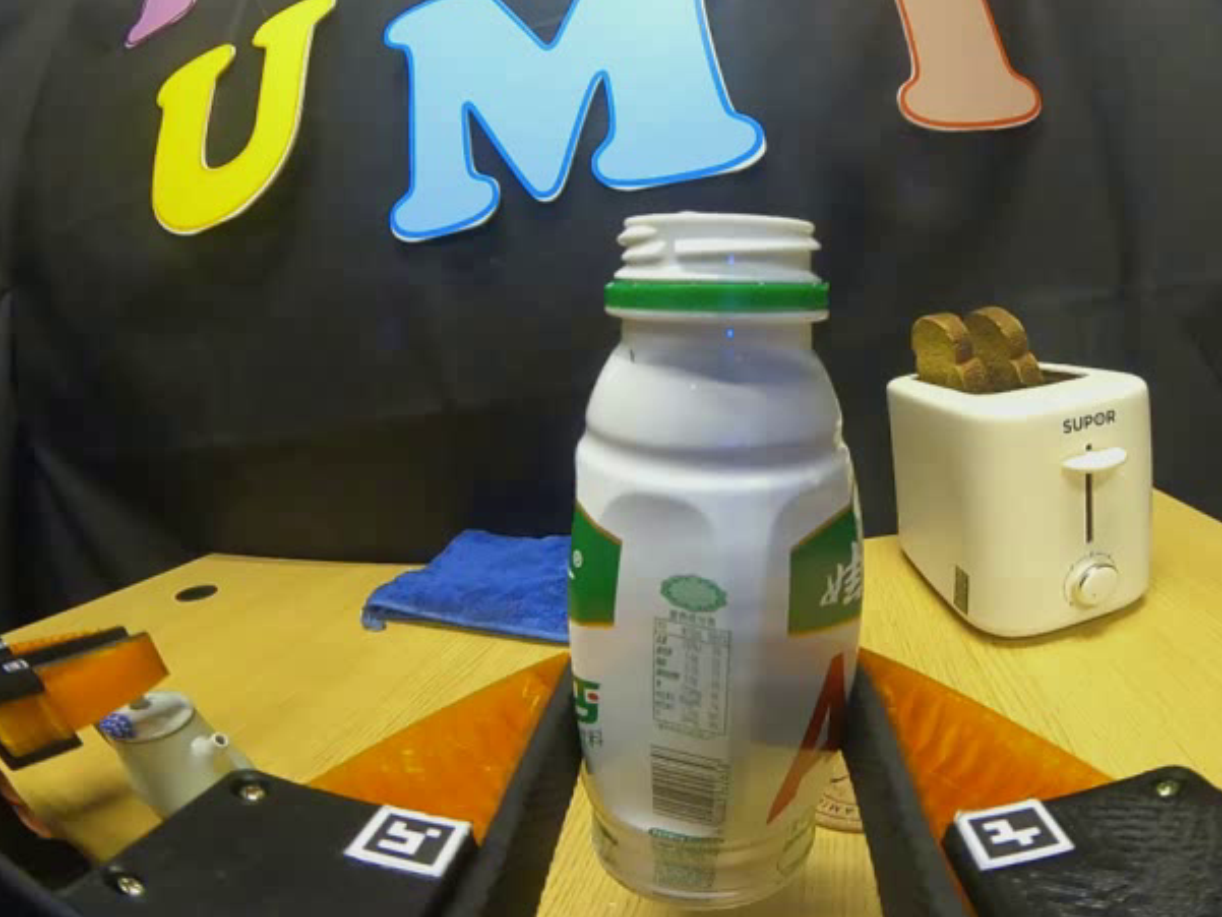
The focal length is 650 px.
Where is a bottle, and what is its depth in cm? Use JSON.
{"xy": [714, 556], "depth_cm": 9.0}
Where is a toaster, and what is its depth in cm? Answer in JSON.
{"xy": [1021, 464], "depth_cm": 30.0}
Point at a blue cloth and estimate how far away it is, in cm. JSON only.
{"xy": [489, 586], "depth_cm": 46.8}
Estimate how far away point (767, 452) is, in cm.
9.3
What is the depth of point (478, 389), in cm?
56.6
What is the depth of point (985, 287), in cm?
52.0
